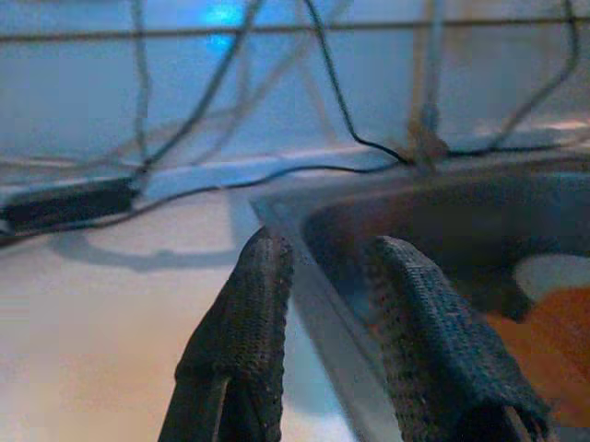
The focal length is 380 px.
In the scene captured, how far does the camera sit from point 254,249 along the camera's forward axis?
0.289 feet

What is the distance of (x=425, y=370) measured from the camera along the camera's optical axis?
0.062 metres

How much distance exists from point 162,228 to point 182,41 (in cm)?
22.0

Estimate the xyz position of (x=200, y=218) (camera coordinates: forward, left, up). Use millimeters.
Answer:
(436, 114, 7)

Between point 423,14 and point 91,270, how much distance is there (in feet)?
1.626

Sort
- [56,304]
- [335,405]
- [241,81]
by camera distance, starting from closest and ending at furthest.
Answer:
[335,405] < [56,304] < [241,81]

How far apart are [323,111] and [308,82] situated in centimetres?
4.8

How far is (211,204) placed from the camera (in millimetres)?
472

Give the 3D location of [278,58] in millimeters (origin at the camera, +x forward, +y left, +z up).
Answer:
(471, 24, 212)

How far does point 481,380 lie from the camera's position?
56 mm

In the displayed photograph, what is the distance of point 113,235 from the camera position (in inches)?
15.85

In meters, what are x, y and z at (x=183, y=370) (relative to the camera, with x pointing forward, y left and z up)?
(0.063, 0.019, -0.025)

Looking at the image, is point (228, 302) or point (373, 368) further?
point (373, 368)

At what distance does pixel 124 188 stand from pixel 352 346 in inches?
14.40

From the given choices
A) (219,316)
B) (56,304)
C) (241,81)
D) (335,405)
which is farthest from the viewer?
(241,81)

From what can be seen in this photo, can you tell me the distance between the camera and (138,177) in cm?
49.2

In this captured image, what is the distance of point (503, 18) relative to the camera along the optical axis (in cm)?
52.5

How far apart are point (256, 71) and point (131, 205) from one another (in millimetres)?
233

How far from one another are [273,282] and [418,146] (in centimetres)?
50.1

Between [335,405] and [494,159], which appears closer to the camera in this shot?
[335,405]

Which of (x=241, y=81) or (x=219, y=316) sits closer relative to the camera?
(x=219, y=316)

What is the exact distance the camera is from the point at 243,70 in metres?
0.466

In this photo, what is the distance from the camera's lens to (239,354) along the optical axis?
0.061 meters
